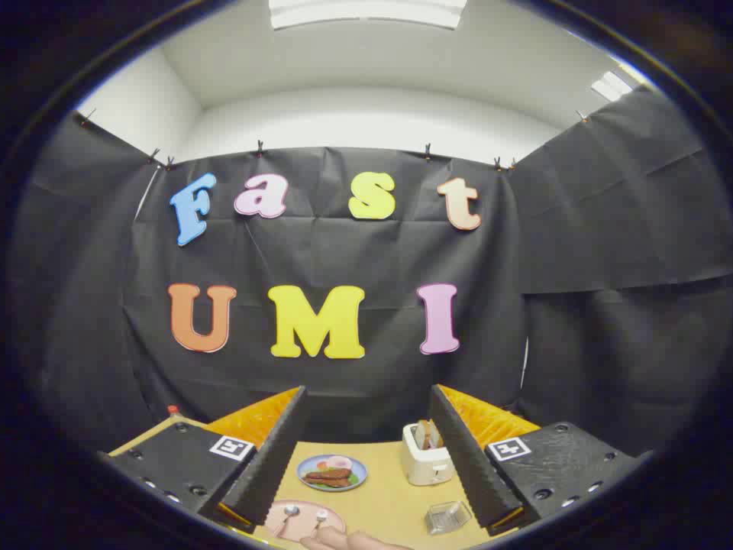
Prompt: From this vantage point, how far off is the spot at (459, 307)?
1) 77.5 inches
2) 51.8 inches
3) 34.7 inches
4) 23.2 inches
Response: 3

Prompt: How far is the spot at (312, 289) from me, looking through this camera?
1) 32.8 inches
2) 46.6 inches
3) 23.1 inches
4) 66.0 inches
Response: 1

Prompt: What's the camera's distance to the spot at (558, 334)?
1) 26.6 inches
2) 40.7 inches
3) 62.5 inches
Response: 1

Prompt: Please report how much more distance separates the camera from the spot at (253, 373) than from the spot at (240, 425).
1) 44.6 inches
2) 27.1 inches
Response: 2

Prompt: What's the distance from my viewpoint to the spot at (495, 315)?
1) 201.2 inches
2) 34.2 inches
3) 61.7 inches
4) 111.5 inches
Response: 2

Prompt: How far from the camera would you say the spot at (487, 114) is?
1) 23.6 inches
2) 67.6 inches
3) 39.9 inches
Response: 3

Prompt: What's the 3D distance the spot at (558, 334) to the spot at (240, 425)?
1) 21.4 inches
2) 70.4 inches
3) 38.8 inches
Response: 3

